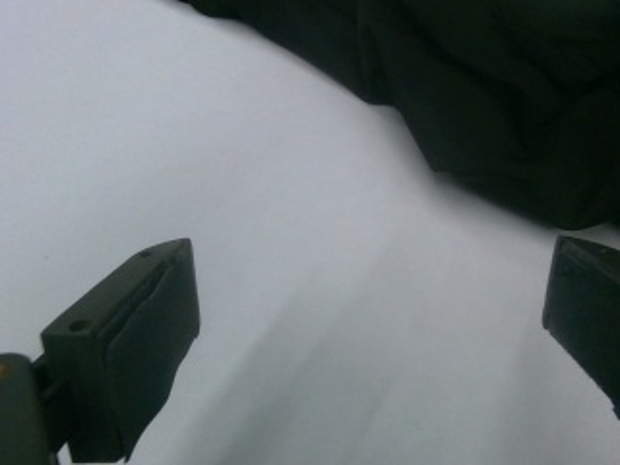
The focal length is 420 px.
How far off is the spot at pixel <194, 403> from whoever took this picture, in centimetres?
=> about 12.7 centimeters
distance from camera to the spot at pixel <248, 278>, in centimetres?
=> about 15.2 centimeters
Is the spot at pixel <223, 434> set back farther from the camera than the spot at pixel <595, 367>? True or false?
=> true
How far does the spot at pixel <359, 403> lie from the point of view of this shot, in centimetres?
=> about 12.8 centimeters
What distance is there between the spot at pixel <595, 367> and the spot at pixel <359, 403>, in centimetres?
=> about 7.0 centimeters
Next, the distance between the spot at pixel <223, 434> and the spot at pixel <194, 403>. In centimetres, please.
=> about 1.3 centimeters
So how far away from us is the spot at pixel <4, 336> in this picture, in centimetres?
=> about 13.7 centimeters
